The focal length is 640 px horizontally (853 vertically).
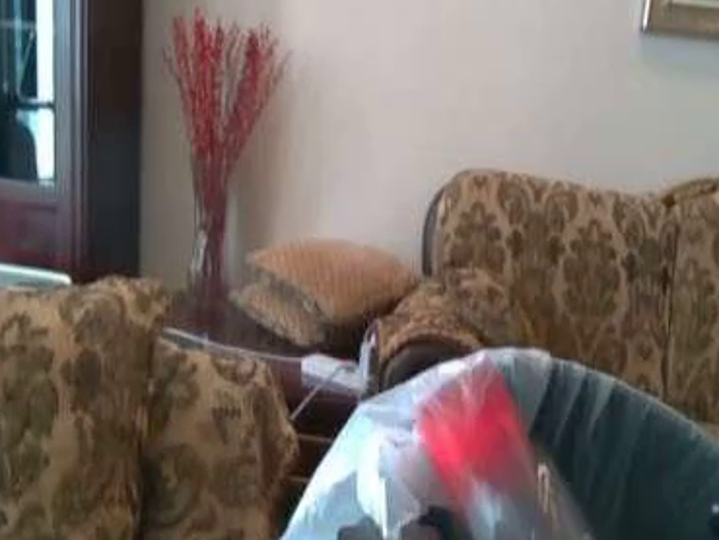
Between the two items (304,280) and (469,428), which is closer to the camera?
(469,428)

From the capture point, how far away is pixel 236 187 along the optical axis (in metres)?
2.457

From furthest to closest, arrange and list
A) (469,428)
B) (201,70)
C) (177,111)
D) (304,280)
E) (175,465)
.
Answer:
1. (177,111)
2. (201,70)
3. (304,280)
4. (175,465)
5. (469,428)

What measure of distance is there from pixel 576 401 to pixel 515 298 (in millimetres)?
1760

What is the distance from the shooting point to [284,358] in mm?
1776

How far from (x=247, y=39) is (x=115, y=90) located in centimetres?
48.7

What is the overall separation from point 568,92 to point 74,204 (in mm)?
1733

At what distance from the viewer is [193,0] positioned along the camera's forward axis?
2426mm

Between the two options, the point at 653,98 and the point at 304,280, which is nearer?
the point at 304,280

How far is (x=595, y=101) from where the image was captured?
2.296 meters

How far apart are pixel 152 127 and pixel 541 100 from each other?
1465 millimetres

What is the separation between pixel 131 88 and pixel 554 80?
1547mm

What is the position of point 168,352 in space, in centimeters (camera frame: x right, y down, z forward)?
(-33.3, 10.8, 109.4)

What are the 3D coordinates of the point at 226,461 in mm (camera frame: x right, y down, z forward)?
(-212, 228, 993)

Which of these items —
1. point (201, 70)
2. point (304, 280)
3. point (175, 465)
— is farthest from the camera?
point (201, 70)

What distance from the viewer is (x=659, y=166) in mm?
2288

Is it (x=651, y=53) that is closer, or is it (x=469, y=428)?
(x=469, y=428)

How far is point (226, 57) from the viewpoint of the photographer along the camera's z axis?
234.3 centimetres

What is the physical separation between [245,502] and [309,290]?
3.063 feet

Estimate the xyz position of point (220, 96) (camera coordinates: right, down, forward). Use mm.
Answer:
(-496, -465, 2293)

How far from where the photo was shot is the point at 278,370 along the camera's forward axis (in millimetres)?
1706

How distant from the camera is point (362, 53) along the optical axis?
2372mm

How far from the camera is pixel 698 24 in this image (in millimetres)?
2233
